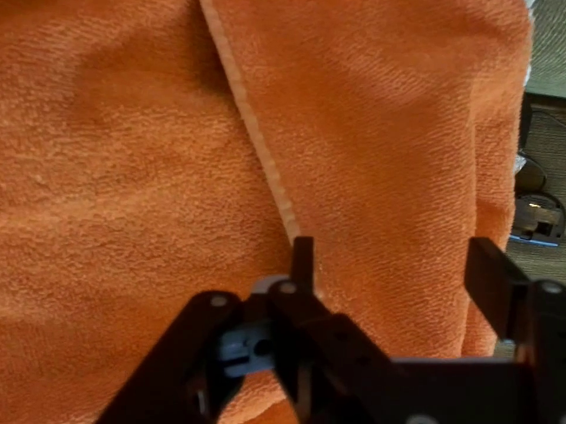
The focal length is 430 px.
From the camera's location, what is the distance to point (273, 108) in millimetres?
189

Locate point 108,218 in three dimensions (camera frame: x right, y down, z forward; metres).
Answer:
(-0.067, 0.002, 0.172)

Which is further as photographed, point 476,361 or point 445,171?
point 445,171

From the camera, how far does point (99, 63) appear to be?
0.553 feet

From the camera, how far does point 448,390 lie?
0.278 feet

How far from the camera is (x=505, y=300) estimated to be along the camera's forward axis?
0.421 ft

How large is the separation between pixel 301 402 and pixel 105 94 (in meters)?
0.129

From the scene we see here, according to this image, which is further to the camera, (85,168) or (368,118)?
(368,118)

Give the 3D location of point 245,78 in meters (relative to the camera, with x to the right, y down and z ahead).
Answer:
(-0.016, -0.057, 0.186)

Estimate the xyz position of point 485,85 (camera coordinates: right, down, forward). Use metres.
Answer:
(0.089, -0.056, 0.185)

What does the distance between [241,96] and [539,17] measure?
24.6 centimetres

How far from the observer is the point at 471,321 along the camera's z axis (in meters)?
0.215

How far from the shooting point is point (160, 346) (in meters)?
0.099

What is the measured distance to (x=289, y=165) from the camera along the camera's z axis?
18.6cm

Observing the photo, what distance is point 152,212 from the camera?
6.94 inches

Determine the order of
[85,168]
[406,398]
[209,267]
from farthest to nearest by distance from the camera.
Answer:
1. [209,267]
2. [85,168]
3. [406,398]

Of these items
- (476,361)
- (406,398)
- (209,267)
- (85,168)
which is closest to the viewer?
(406,398)

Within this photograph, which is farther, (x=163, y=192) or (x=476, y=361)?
(x=163, y=192)

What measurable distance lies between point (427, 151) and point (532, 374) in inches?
4.72

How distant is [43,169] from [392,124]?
0.138 m

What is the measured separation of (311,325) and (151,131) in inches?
4.23

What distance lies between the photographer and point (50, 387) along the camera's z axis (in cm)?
17.2
